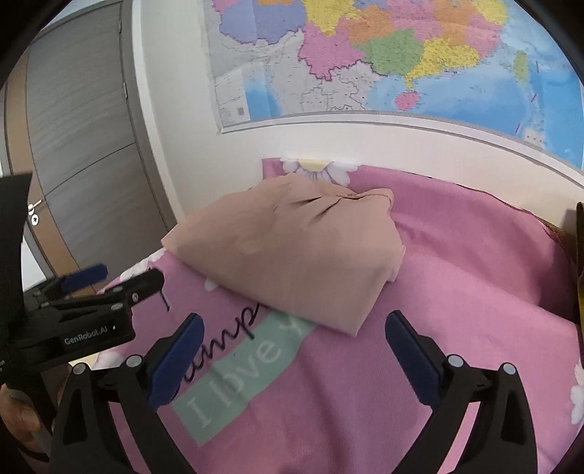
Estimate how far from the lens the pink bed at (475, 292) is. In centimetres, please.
17.4

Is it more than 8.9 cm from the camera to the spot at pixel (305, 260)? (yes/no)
yes

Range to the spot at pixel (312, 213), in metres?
0.235

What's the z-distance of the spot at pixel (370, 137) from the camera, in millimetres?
300

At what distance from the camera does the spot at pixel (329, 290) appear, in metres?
0.183

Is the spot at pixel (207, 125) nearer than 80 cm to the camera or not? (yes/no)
yes

